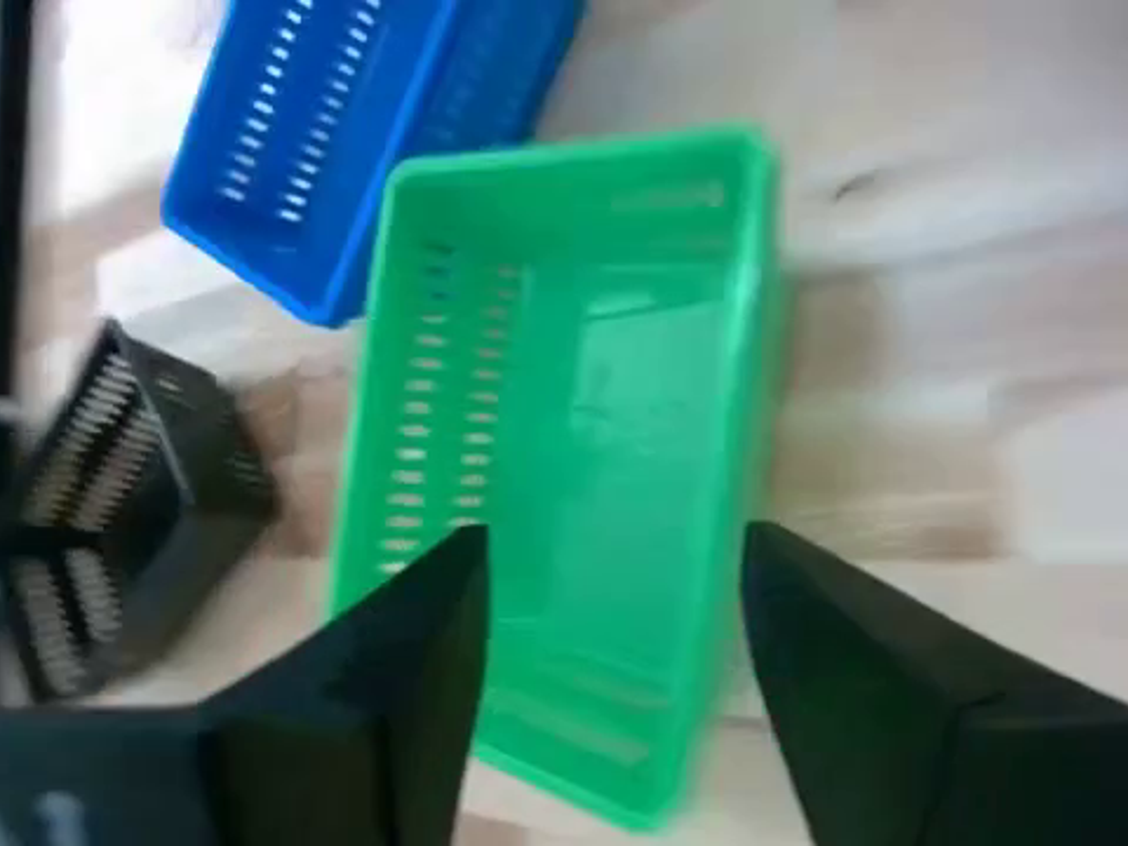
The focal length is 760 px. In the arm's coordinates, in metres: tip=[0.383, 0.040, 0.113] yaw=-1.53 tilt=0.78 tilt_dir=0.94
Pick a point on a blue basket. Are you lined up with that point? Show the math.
Blue basket: pixel (356, 83)
Going straight down, the gripper lands at: (857, 528)
Offset right in the image: about -0.188 m
Offset up in the image: about 0.181 m
Image right, in the arm's axes = (cos(yaw), sin(yaw)) = (cos(-1.53), sin(-1.53)) = (0.041, -0.999)
Image up, in the arm's axes = (-sin(yaw), cos(yaw)) = (0.999, 0.041)
Move = offset right * image right + offset up * image up = -0.188 * (0.041, -0.999) + 0.181 * (0.999, 0.041) = (0.173, 0.195) m
New position = tip + move = (0.383, 0.040) + (0.173, 0.195) = (0.556, 0.235) m
Distance to move = sqrt(0.173^2 + 0.195^2) = 0.261 m
Lined up (within 0.02 m)? 0.261 >= 0.02, so no
